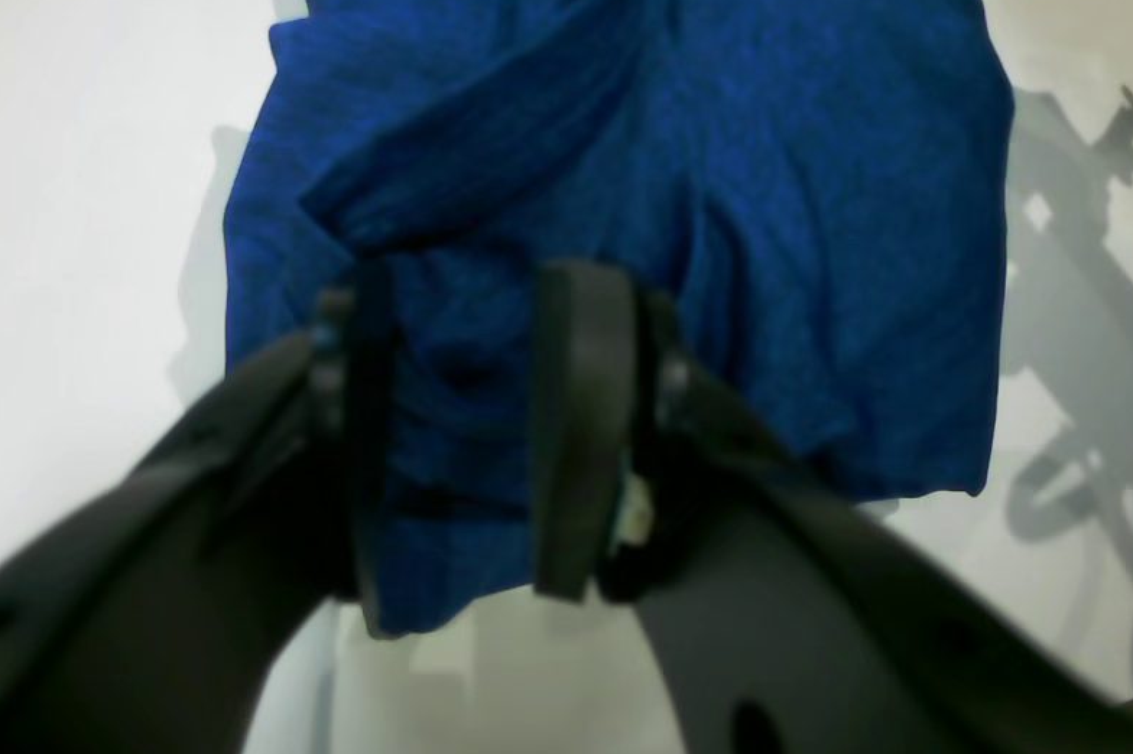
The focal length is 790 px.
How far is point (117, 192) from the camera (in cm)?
16.4
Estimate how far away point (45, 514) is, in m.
0.15
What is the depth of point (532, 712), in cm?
18.2
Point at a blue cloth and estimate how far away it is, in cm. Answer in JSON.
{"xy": [648, 71], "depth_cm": 15.1}
